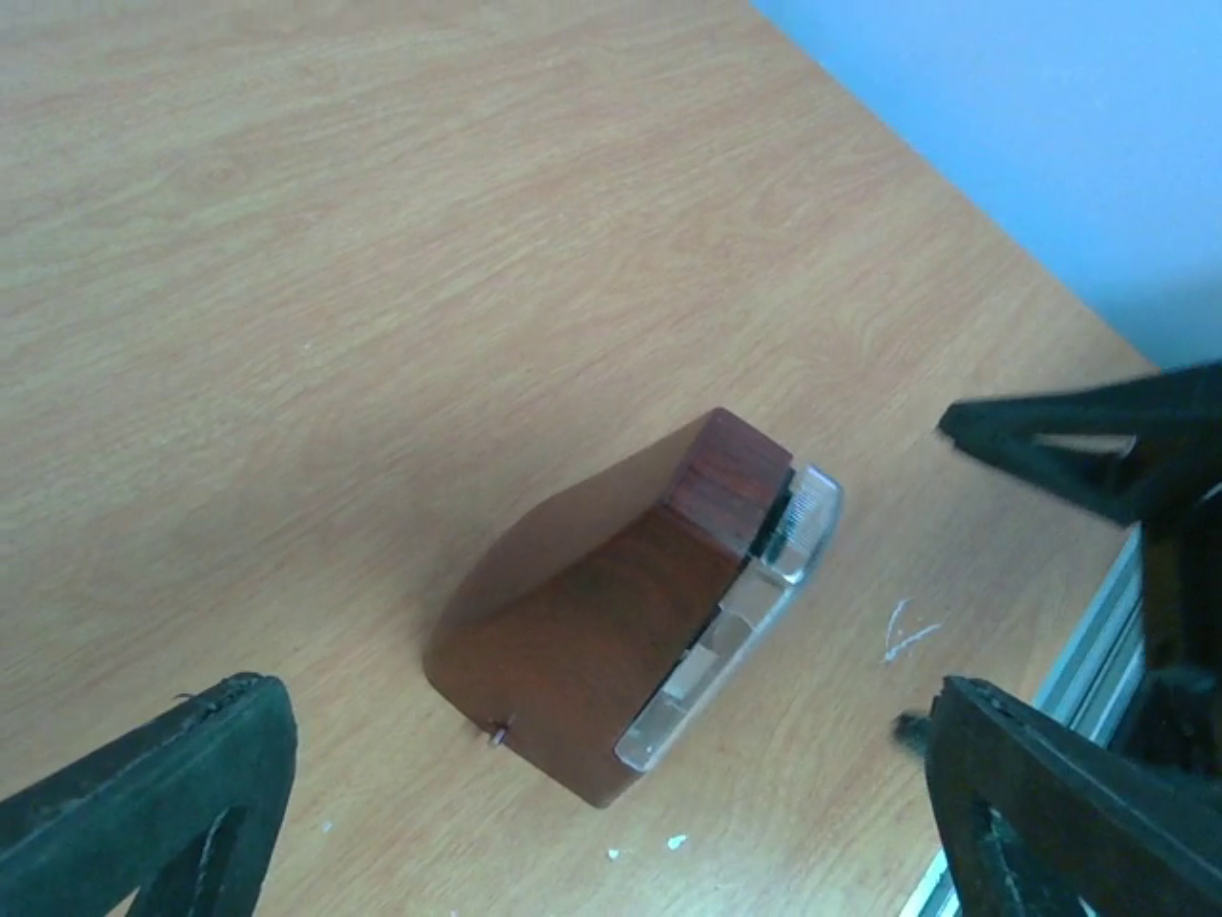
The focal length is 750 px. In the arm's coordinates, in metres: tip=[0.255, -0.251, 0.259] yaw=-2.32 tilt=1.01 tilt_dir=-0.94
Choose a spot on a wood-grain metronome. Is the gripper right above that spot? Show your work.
Wood-grain metronome: at (604, 619)
Going straight down, the gripper lands at: (434, 833)
Gap right in the image ≈ 0.032 m
Gap up in the image ≈ 0.051 m
Image right, in the arm's axes = (cos(yaw), sin(yaw)) = (cos(-2.32), sin(-2.32)) = (-0.681, -0.732)
Image up, in the arm's axes = (-sin(yaw), cos(yaw)) = (0.732, -0.681)
Move = gap right * image right + gap up * image up = 0.032 * (-0.681, -0.732) + 0.051 * (0.732, -0.681) = (0.016, -0.058) m
Target = tip + move = (0.255, -0.251) + (0.016, -0.058) = (0.271, -0.309) m
Length of the move = sqrt(0.016^2 + (-0.058)^2) = 0.060 m
Lined up (within 0.02 m)? 0.060 >= 0.02, so no
